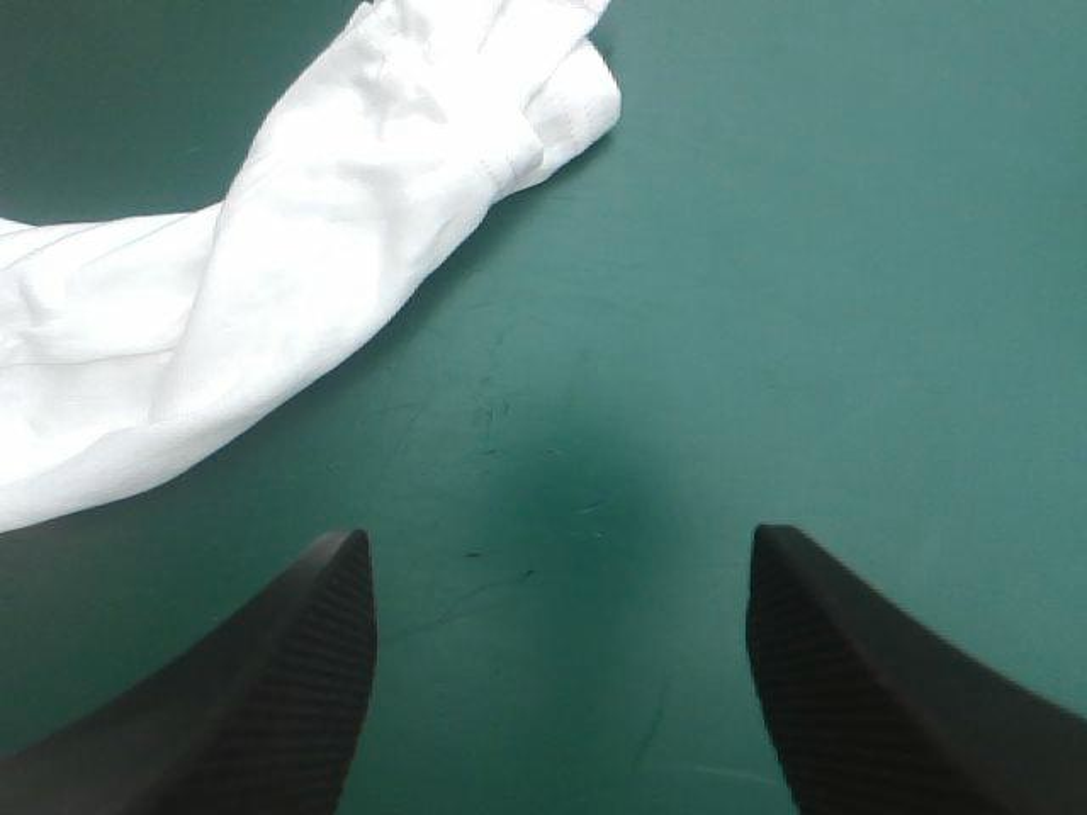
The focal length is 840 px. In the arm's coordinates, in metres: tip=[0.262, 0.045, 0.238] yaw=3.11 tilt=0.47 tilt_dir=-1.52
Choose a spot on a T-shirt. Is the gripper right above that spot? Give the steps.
T-shirt: at (308, 238)
Spot straight below the gripper: (562, 513)
Gap right in the image ≈ -0.089 m
Gap up in the image ≈ 0.091 m
Image right, in the arm's axes = (cos(yaw), sin(yaw)) = (cos(3.11), sin(3.11)) = (-1.000, 0.032)
Image up, in the arm's axes = (-sin(yaw), cos(yaw)) = (-0.032, -1.000)
Move = gap right · image right + gap up · image up = -0.089 · (-1.000, 0.032) + 0.091 · (-0.032, -1.000) = (0.086, -0.094) m
Goal = tip + move = (0.262, 0.045) + (0.086, -0.094) = (0.348, -0.049) m
Distance to move = √(0.086² + (-0.094)²) = 0.127 m
Lined up (within 0.02 m)? 0.127 ≥ 0.02, so no
